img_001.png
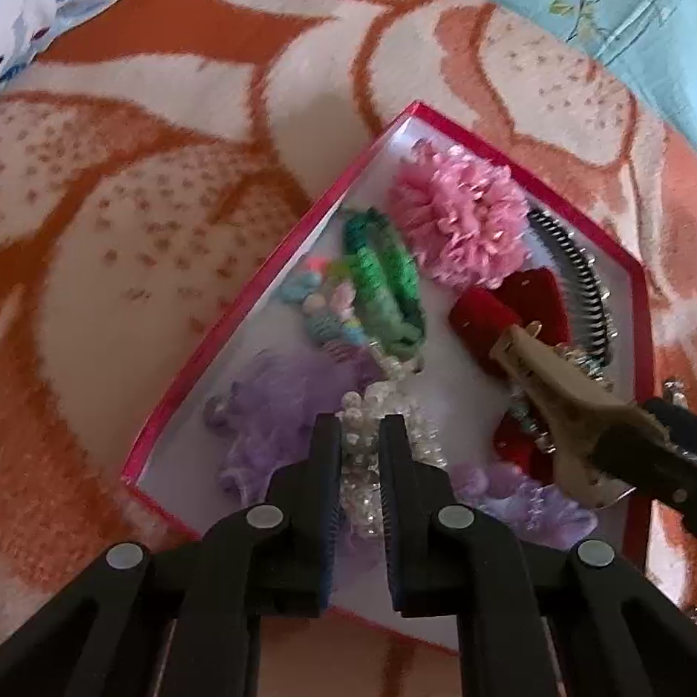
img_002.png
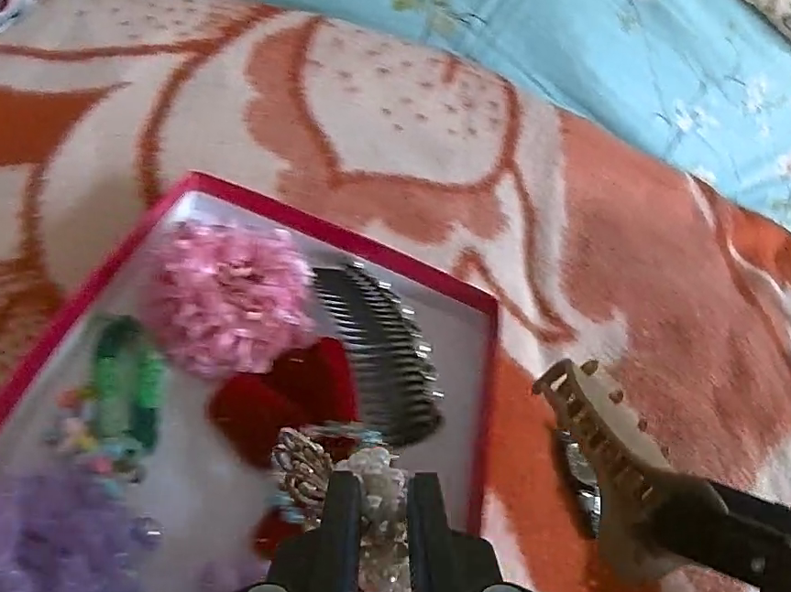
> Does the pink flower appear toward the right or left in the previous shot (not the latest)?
right
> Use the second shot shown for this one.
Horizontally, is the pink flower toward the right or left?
left
